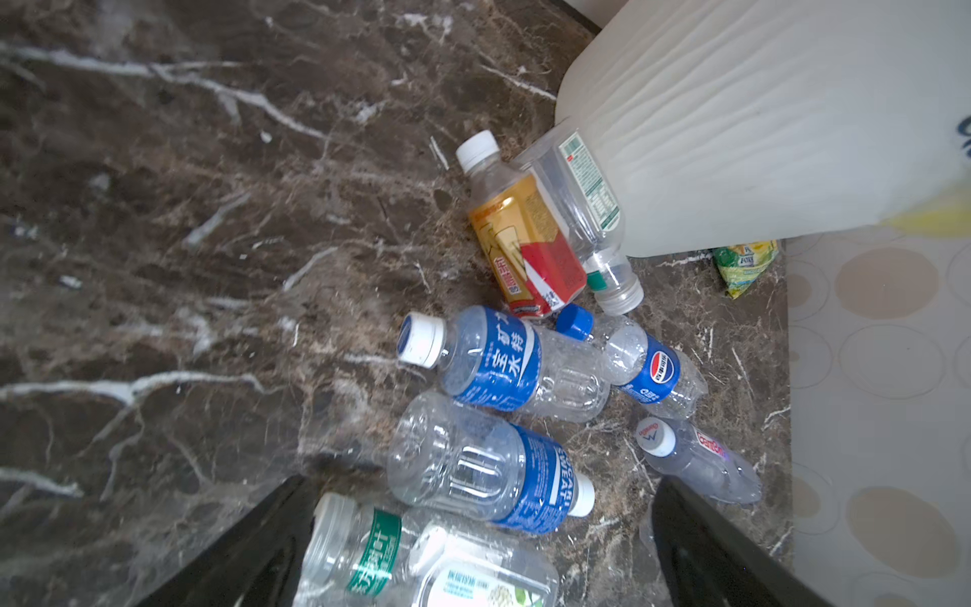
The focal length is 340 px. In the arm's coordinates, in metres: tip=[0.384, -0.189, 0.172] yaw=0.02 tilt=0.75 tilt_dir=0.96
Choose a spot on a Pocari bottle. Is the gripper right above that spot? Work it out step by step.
Pocari bottle: at (507, 365)
Where the gripper would land: (364, 408)
Gap right in the picture ≈ 0.074 m
Gap up in the picture ≈ 0.029 m
Picture right, in the arm's axes = (cos(yaw), sin(yaw)) = (cos(0.02), sin(0.02)) = (1.000, 0.020)
Picture up, in the arm's axes = (-sin(yaw), cos(yaw)) = (-0.020, 1.000)
Move = gap right · picture right + gap up · picture up = 0.074 · (1.000, 0.020) + 0.029 · (-0.020, 1.000) = (0.073, 0.030) m
Target = tip + move = (0.384, -0.189) + (0.073, 0.030) = (0.457, -0.159) m
Distance to move = √(0.073² + 0.030²) = 0.079 m
Lined up (within 0.02 m)? 0.079 ≥ 0.02, so no
